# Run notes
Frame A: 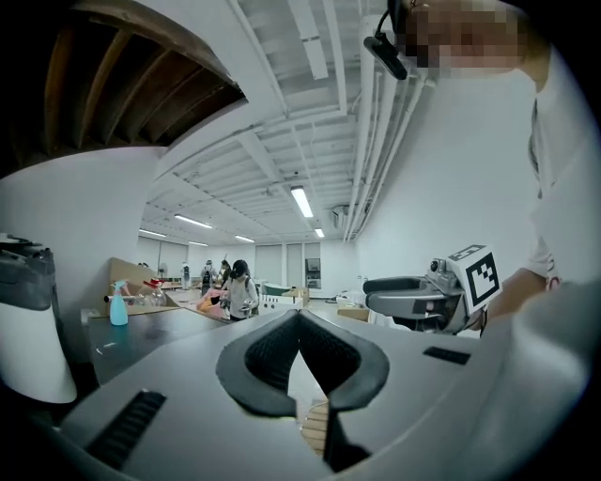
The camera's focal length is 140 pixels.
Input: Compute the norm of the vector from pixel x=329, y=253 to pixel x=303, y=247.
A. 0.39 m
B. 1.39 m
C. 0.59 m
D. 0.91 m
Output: D. 0.91 m
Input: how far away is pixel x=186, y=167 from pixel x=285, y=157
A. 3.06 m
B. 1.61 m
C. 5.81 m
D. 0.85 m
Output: B. 1.61 m
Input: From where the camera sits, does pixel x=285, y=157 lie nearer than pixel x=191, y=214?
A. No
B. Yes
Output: B. Yes
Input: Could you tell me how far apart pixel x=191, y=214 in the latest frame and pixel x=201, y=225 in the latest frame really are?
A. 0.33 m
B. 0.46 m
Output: B. 0.46 m
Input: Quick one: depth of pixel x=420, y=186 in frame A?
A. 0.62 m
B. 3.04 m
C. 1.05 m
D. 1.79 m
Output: C. 1.05 m
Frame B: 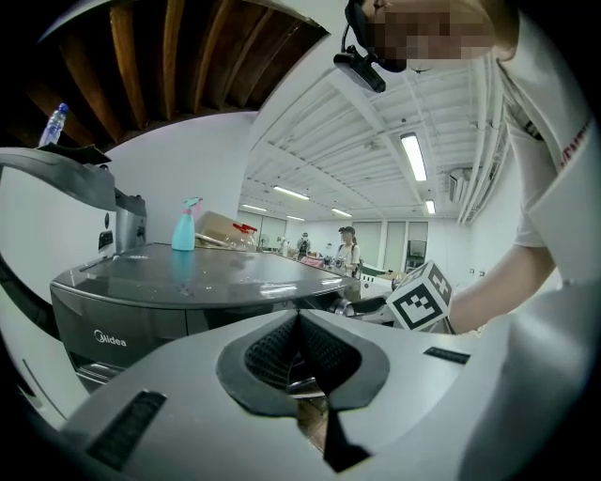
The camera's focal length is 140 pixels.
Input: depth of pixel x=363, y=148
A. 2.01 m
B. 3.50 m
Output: A. 2.01 m
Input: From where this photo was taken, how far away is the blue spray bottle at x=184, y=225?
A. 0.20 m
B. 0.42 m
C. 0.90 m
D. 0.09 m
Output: B. 0.42 m
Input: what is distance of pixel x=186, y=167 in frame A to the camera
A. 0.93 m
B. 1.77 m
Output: B. 1.77 m
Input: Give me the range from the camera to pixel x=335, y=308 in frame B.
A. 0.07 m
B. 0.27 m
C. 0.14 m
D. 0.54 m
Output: B. 0.27 m
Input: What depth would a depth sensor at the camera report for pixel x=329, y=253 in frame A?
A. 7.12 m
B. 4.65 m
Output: B. 4.65 m
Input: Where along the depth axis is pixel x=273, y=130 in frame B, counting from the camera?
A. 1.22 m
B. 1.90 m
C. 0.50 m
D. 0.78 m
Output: B. 1.90 m
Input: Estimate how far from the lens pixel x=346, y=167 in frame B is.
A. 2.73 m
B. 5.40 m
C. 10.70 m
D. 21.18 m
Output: A. 2.73 m
